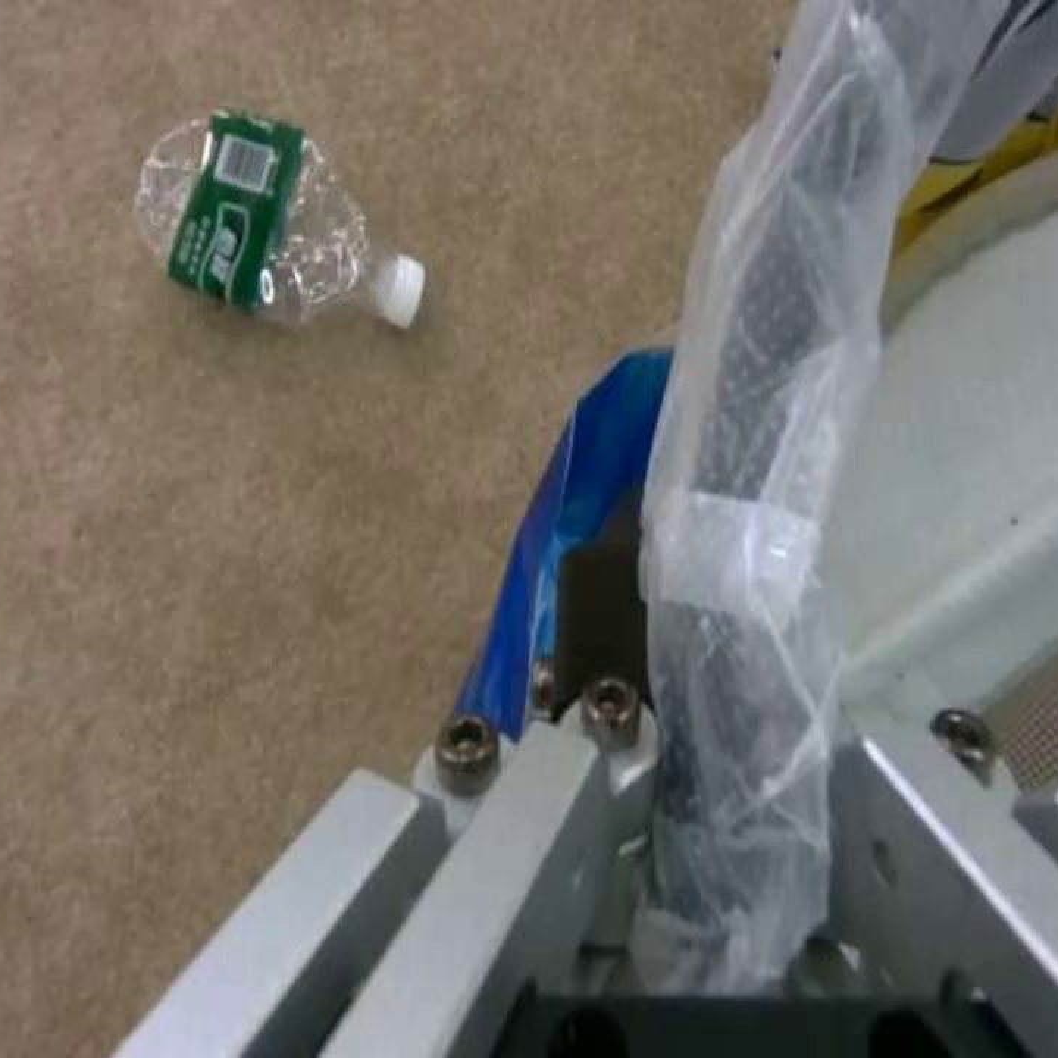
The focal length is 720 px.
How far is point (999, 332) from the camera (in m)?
0.155
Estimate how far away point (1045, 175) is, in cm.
14.9
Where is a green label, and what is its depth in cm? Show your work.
Location: (235, 215)
Opposite edges: (190, 197), (285, 220)
Apparent size = √((285 − 190)² + (220 − 197)²) = 98 px
Physical size ≈ 5.4 cm
Distance = focal length × physical size ÷ apparent size = 720 × 5.4 ÷ 98 = 39.7 cm
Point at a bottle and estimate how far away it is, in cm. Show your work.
Location: (328, 259)
Opposite edges: (143, 165), (423, 283)
Apparent size = √((423 − 143)² + (283 − 165)²) = 304 px
Physical size ≈ 16.5 cm
Distance = focal length × physical size ÷ apparent size = 720 × 16.5 ÷ 304 = 39.1 cm
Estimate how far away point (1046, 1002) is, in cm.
6.2
